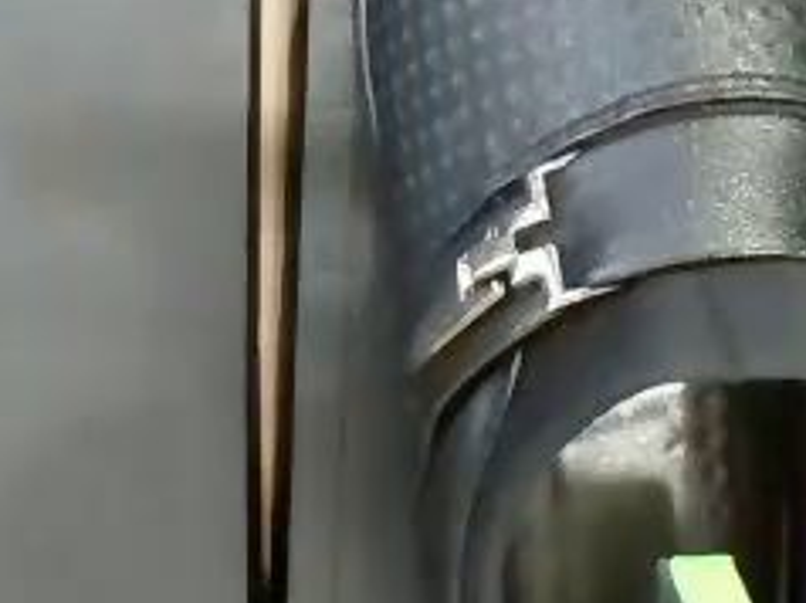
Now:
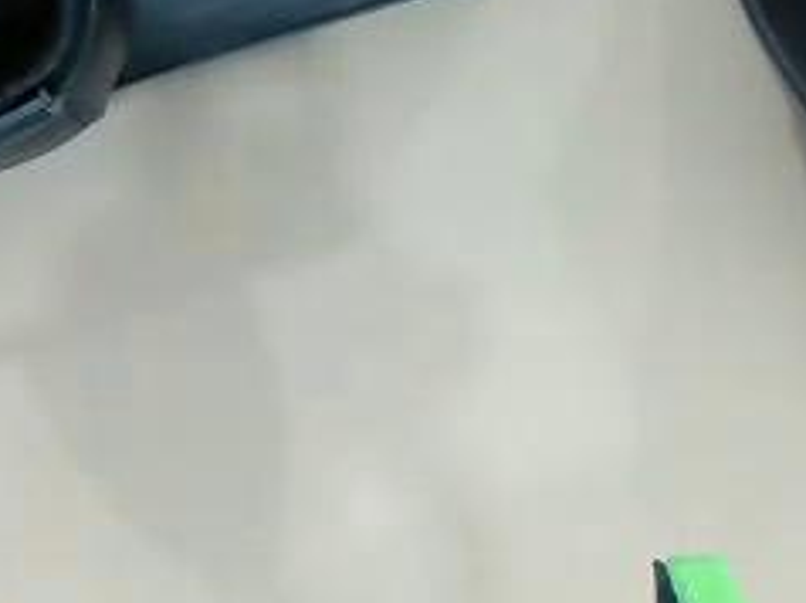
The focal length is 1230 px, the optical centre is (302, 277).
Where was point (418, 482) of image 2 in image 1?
out of view
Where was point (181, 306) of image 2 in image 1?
out of view
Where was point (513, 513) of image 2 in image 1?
out of view
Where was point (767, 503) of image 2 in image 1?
out of view
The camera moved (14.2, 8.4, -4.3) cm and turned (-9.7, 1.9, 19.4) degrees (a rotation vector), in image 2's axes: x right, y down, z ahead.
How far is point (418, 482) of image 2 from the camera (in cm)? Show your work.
Same point in image 1: out of view, so can't triangulate
Depth by eye: about 39.8 cm
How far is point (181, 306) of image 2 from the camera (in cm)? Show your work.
Same point in image 1: out of view, so can't triangulate
Depth by eye: about 38.8 cm
